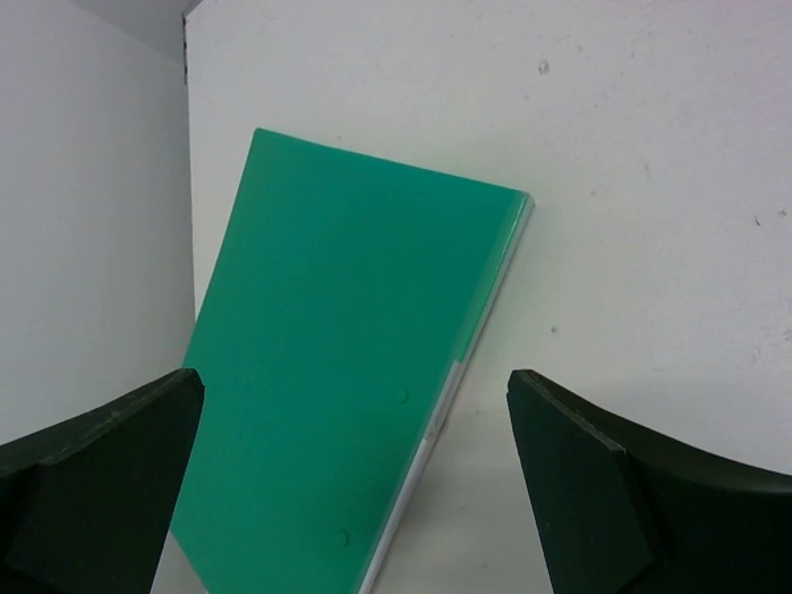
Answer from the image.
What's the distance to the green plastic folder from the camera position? About 29 centimetres from the camera.
